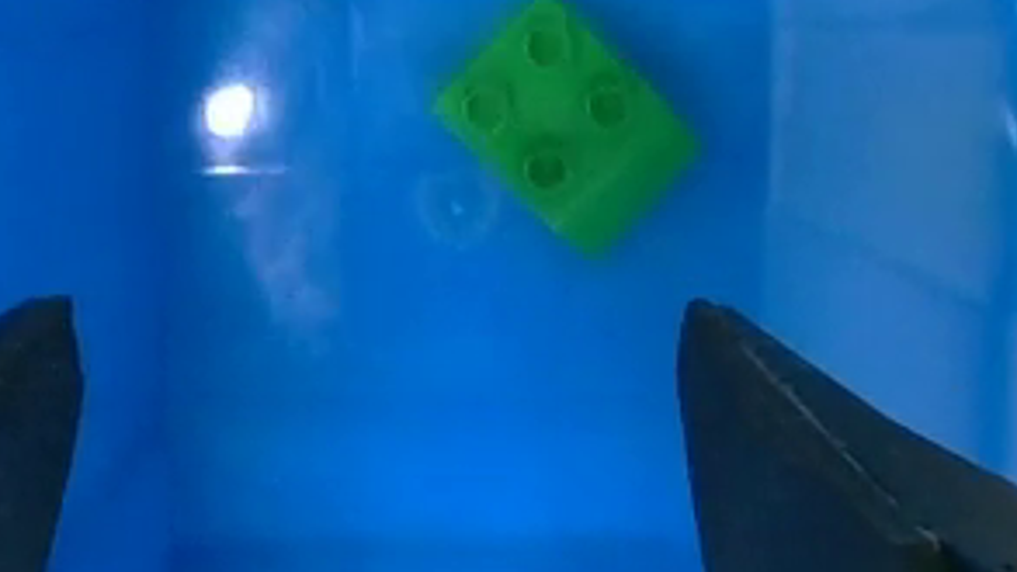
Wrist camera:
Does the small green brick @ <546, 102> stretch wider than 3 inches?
no
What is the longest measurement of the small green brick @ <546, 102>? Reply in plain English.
Best guess, 1.7 inches.
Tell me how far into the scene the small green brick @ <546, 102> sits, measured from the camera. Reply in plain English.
Close to 10.1 inches.
